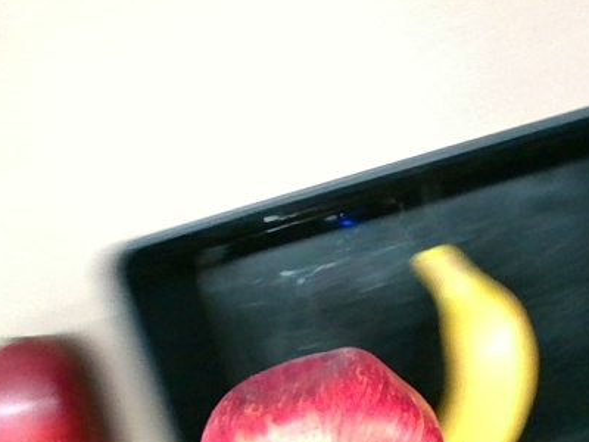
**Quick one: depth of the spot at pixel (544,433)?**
~30.8 cm

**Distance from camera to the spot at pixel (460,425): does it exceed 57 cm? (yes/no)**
no

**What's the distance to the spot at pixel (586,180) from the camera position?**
~30.0 cm

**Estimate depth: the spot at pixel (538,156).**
~30.2 cm

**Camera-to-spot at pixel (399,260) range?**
~31.2 cm

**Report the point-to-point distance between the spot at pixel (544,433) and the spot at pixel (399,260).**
~13.3 cm

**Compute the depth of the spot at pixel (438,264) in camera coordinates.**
~29.8 cm

